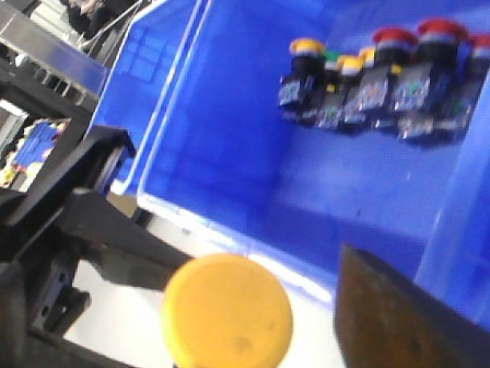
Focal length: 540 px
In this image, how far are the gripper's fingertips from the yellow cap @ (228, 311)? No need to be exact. approx. 5 cm
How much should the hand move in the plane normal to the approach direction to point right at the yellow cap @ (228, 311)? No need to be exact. right by 1 cm and down by 3 cm
